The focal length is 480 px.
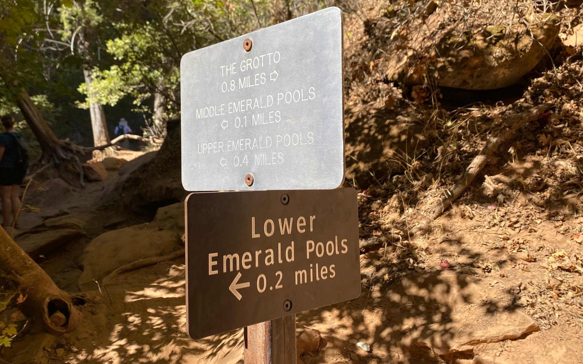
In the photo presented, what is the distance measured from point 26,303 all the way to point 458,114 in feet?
17.1

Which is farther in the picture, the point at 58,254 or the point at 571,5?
the point at 58,254

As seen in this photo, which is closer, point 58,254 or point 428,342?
point 428,342

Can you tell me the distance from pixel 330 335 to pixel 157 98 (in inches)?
547

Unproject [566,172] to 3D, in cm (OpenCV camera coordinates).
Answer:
(260, -9, 475)

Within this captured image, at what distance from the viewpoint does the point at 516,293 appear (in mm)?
3741

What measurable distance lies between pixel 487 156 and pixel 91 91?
41.2 ft

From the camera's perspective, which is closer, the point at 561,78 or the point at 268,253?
the point at 268,253

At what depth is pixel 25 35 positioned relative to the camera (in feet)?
31.0

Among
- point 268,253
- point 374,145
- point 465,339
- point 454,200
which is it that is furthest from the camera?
point 374,145

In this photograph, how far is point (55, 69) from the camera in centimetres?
1831

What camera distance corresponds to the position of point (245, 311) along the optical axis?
53.8 inches

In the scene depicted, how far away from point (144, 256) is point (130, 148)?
58.8ft

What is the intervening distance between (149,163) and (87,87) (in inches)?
228

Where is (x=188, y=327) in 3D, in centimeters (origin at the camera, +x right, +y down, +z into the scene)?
(-27, 38, 126)

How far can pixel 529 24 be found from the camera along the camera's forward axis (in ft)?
18.5

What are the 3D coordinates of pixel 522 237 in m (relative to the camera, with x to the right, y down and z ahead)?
(2.01, 0.48, 4.32)

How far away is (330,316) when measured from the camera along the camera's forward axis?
4.12m

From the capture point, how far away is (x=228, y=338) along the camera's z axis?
4219 mm

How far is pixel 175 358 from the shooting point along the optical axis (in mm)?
4336

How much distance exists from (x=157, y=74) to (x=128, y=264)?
29.6ft

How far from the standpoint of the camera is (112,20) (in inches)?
551

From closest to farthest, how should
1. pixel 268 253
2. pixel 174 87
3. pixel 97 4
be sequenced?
pixel 268 253
pixel 174 87
pixel 97 4
